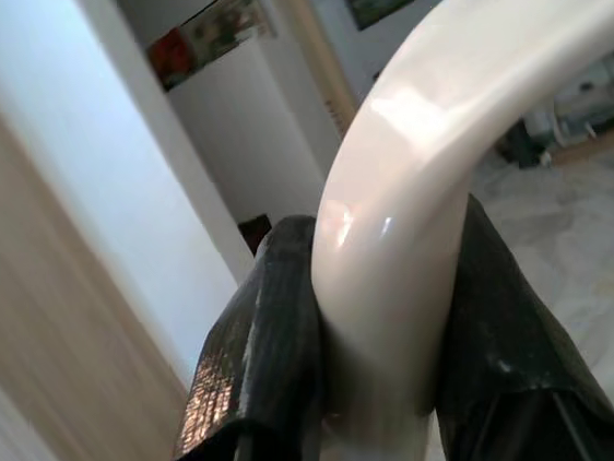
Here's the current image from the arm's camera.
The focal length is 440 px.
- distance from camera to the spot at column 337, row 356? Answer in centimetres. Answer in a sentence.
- I'd estimate 6.5 centimetres.
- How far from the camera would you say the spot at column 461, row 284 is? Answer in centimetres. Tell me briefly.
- 6.4 centimetres, roughly.
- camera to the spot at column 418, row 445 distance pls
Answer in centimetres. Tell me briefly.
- 7.5 centimetres or so.
